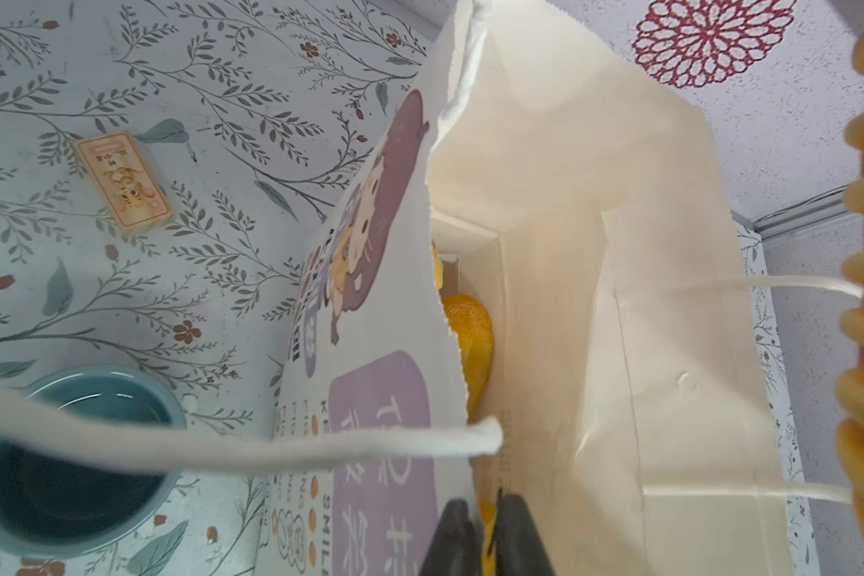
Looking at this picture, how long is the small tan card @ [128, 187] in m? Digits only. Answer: 0.062
